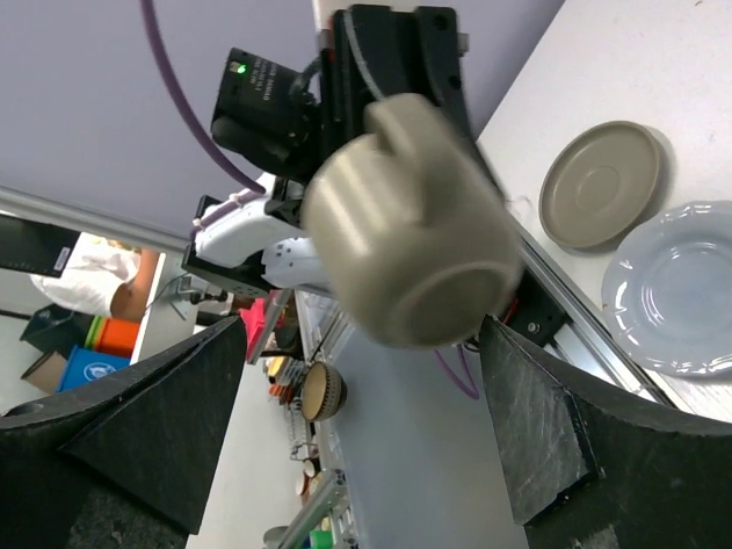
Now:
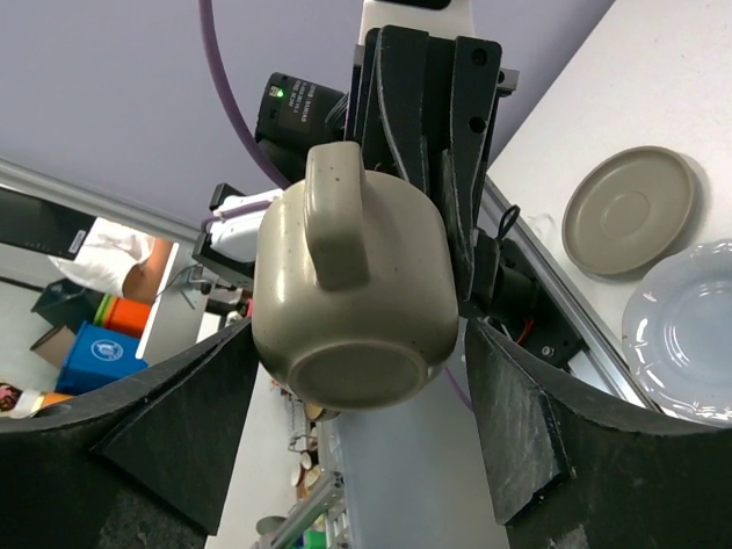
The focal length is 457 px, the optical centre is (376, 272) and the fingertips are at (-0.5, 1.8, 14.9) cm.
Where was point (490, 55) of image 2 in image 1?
[448, 20]
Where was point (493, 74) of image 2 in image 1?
[454, 37]
